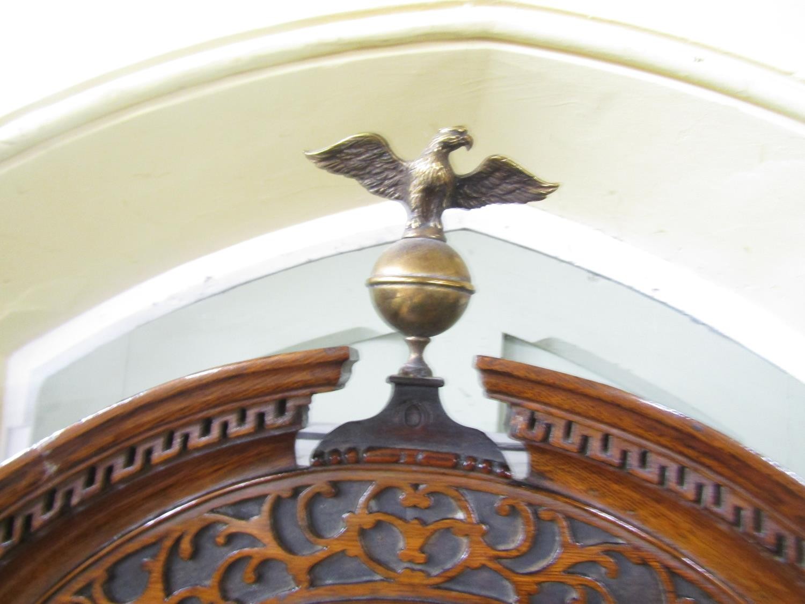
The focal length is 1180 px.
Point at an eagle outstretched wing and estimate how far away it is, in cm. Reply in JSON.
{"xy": [366, 164], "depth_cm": 58.6}
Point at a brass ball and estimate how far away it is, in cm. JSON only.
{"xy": [420, 286], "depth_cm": 53.3}
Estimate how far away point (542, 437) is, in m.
0.53
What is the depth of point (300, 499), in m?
0.54
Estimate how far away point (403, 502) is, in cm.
53.2
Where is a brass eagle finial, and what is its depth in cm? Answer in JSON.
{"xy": [431, 179], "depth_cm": 56.0}
